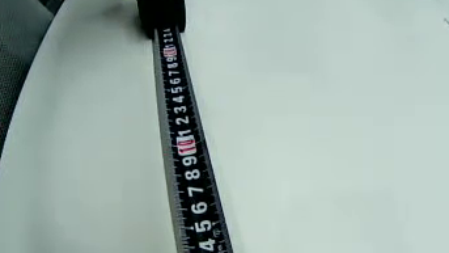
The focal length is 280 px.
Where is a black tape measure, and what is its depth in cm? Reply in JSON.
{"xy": [203, 244], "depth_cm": 13.3}
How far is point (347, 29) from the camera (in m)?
0.240
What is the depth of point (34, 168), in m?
0.174
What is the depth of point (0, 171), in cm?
17.5
